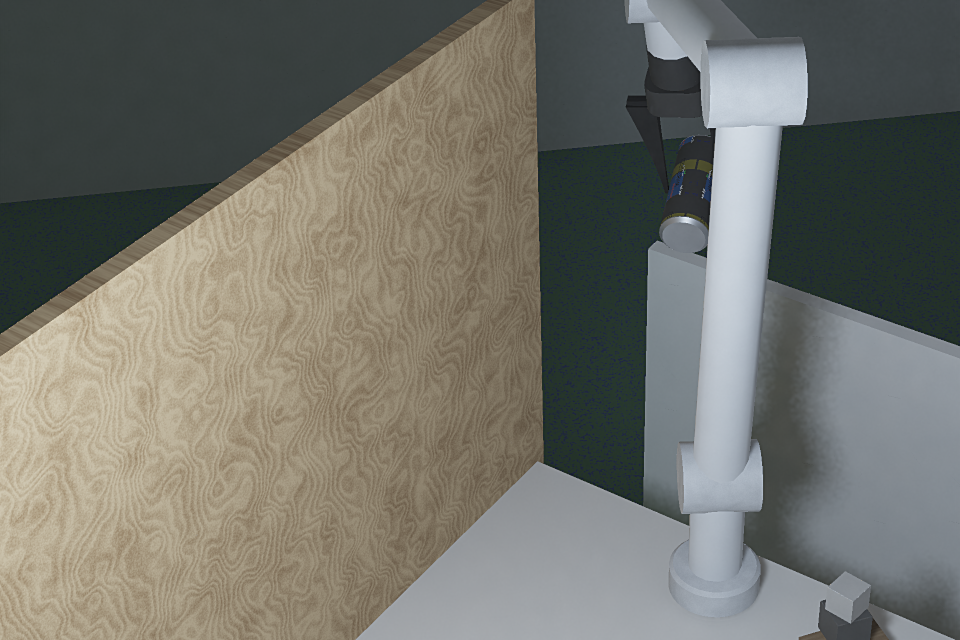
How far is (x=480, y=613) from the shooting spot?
2000mm

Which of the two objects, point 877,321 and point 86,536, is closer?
point 86,536

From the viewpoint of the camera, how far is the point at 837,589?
1.88m

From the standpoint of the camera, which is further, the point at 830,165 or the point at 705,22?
the point at 830,165

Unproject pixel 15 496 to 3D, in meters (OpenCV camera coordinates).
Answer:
(-0.350, 0.133, 1.470)

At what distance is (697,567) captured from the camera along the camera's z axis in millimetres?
1975

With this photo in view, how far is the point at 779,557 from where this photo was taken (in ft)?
7.98

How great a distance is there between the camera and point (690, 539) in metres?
1.97

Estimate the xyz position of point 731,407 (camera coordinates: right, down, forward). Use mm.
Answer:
(234, 81, 1816)

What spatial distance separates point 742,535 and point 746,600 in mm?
70

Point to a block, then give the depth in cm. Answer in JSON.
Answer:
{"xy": [848, 597], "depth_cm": 187.2}

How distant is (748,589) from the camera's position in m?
1.97

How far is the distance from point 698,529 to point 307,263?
1.692 feet

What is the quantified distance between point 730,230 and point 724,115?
136 millimetres

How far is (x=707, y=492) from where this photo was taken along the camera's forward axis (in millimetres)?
1895

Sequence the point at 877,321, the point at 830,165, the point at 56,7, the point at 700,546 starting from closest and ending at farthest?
the point at 700,546 → the point at 877,321 → the point at 56,7 → the point at 830,165

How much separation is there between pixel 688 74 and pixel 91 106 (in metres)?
2.62

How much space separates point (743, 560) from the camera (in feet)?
6.56
